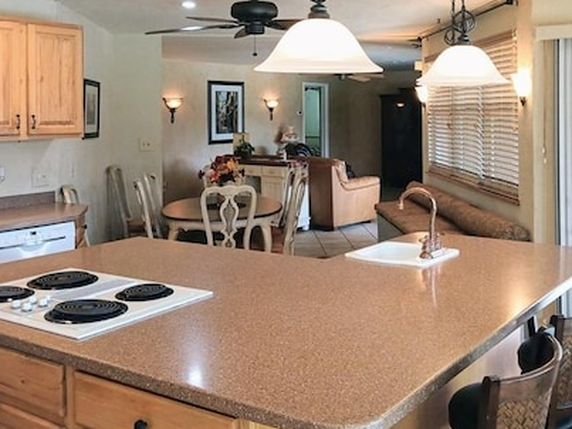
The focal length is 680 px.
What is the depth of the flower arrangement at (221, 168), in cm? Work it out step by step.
Edges: (198, 174), (243, 174)
Physical size ≈ 38.0 cm
Apparent size = 243 - 198 = 45 px
Distance = focal length · physical size / apparent size = 680 · 38.0 / 45 = 574.2 cm
